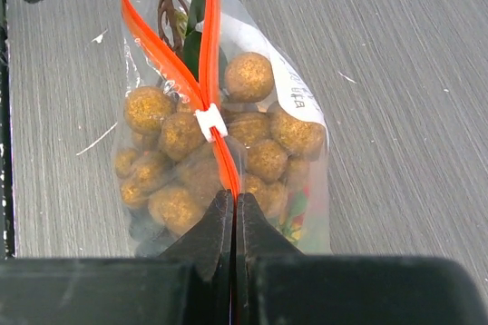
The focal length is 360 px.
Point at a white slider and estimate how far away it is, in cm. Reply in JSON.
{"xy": [210, 122], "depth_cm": 15.5}
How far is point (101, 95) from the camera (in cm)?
38.7
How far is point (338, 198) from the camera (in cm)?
36.8
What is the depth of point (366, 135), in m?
0.396
